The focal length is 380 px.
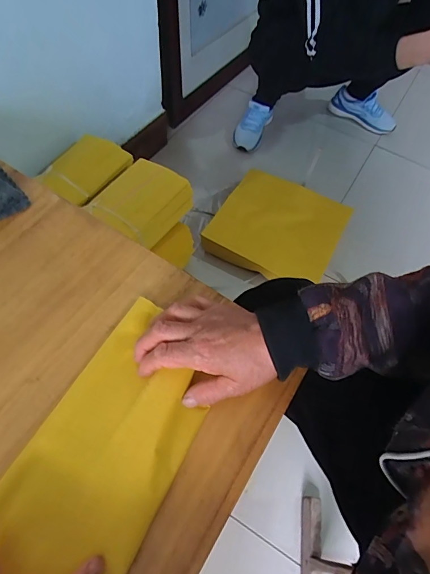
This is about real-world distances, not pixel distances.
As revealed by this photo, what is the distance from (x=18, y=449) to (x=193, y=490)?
156 mm

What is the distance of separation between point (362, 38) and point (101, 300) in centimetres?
100.0

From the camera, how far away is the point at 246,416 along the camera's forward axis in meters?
0.368

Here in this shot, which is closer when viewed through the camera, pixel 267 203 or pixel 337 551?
pixel 337 551

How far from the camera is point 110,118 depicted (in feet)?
3.167

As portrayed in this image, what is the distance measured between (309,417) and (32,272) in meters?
0.351

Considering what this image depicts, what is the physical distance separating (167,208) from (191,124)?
55.1cm

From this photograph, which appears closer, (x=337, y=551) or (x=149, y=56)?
(x=337, y=551)

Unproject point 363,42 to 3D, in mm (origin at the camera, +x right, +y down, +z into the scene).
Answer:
(394, -646, 973)

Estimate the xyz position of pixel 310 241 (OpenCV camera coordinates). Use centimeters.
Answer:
(25.8, -12.3, 101.1)

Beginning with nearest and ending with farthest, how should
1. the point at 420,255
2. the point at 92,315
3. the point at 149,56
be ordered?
1. the point at 92,315
2. the point at 149,56
3. the point at 420,255

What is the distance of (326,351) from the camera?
0.317 meters

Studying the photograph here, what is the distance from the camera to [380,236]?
1386 millimetres

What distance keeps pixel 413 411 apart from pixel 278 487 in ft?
1.829

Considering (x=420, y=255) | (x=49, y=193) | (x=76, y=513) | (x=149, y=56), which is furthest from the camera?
(x=420, y=255)

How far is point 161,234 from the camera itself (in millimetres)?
799

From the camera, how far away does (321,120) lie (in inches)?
51.94

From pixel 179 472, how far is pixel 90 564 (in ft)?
0.288

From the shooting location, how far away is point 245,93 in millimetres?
1302

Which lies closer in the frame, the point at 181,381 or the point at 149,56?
the point at 181,381

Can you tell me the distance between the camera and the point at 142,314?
39.9cm

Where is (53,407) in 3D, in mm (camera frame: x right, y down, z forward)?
(-148, 110, 357)

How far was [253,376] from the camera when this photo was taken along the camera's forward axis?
33.4 cm
